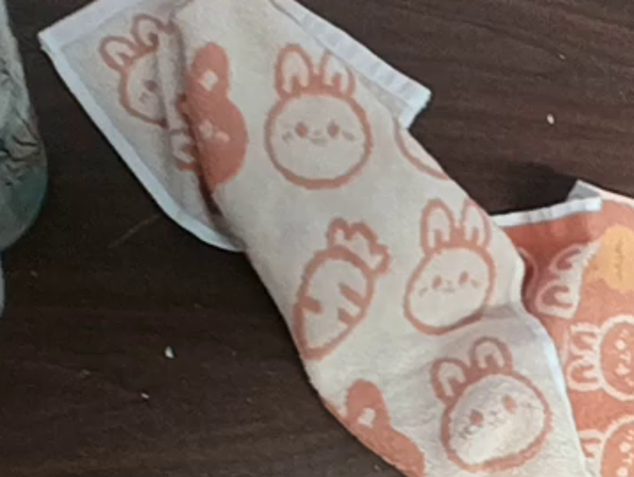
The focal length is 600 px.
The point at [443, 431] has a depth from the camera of 23.4 cm.
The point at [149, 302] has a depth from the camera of 25.8 cm.
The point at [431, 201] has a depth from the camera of 26.3 cm.
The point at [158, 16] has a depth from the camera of 29.4 cm.
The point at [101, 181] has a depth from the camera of 26.8 cm.
